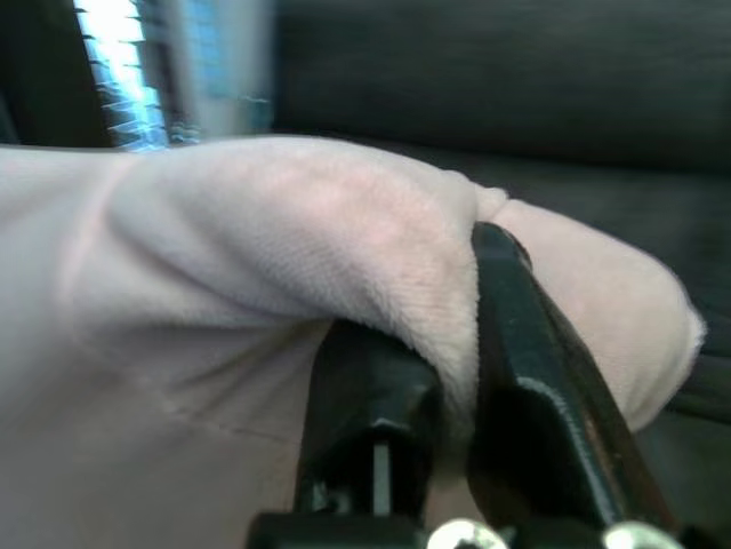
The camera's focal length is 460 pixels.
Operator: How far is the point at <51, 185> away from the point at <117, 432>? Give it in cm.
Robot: 5.4 centimeters.
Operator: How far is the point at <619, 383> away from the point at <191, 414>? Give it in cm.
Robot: 8.2 centimeters.
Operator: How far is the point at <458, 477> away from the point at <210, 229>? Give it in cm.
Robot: 5.0 centimeters.
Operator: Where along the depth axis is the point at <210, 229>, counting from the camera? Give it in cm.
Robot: 6.7 centimeters.
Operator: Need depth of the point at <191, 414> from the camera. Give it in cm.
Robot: 9.0 centimeters.
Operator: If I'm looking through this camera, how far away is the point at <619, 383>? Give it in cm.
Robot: 8.5 centimeters.
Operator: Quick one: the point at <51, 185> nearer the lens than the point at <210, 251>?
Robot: No.
